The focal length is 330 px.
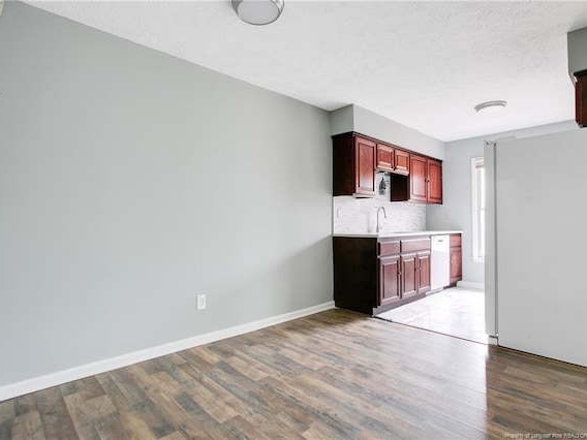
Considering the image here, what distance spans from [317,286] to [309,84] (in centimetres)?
224

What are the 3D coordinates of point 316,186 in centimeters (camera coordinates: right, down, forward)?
(27, -40, 396)

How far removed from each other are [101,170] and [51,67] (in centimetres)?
71

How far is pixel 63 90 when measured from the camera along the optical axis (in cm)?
219

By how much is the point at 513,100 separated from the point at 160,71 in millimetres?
3731

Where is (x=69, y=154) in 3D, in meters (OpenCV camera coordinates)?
(-1.51, -0.44, 2.21)

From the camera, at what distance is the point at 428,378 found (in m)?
2.24

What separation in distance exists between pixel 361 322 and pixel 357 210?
5.32 ft

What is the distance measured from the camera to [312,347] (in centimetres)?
279

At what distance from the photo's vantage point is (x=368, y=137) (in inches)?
164

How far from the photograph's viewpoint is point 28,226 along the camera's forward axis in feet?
6.68

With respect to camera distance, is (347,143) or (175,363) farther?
(347,143)

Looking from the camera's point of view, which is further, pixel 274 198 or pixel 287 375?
pixel 274 198

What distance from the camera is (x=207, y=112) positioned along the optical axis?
9.67 ft

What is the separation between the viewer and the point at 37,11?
210 cm

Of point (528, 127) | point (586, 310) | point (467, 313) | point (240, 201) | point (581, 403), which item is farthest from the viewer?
point (528, 127)

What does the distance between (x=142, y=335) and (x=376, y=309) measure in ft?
7.96

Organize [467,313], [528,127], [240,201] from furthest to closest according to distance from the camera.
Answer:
[528,127], [467,313], [240,201]

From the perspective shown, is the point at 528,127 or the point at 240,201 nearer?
the point at 240,201

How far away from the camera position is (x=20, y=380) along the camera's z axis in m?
1.99

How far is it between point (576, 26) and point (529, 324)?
2.21m

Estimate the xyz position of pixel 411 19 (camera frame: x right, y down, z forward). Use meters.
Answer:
(0.80, -1.36, 2.27)

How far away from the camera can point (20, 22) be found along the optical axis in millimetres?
2029
